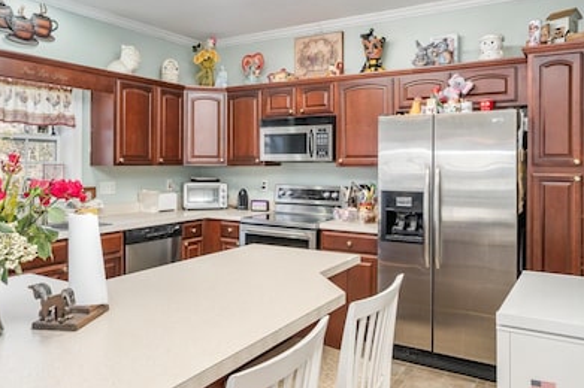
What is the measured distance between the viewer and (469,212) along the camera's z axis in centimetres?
326

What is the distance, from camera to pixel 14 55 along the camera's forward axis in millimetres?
3297

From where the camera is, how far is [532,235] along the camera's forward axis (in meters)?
3.17

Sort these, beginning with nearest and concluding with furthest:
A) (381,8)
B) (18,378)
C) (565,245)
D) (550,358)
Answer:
1. (18,378)
2. (550,358)
3. (565,245)
4. (381,8)

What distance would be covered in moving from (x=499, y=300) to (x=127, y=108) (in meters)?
3.22

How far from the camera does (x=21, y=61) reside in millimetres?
3344

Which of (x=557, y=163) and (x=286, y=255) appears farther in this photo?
(x=557, y=163)

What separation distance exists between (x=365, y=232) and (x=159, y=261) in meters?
1.72

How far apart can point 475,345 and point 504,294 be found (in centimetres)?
39

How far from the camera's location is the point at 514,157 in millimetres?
3109

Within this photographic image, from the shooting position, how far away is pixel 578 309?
180 centimetres

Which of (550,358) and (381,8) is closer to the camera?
(550,358)

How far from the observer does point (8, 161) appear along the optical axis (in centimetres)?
133

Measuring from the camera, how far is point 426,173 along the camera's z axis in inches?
133

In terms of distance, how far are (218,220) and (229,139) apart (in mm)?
821

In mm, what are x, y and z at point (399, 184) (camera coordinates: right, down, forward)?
(780, -76, 3508)

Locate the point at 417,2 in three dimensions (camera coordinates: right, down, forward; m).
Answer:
(1.02, -1.56, 3.84)

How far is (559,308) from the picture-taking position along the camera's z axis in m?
1.81

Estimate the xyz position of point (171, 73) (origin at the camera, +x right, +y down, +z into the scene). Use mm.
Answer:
(-1165, -1164, 4580)

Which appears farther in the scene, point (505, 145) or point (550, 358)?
point (505, 145)

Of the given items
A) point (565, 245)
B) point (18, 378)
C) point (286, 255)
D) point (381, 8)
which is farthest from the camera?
point (381, 8)

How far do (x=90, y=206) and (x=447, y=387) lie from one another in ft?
8.27

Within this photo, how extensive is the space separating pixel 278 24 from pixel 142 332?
12.0ft
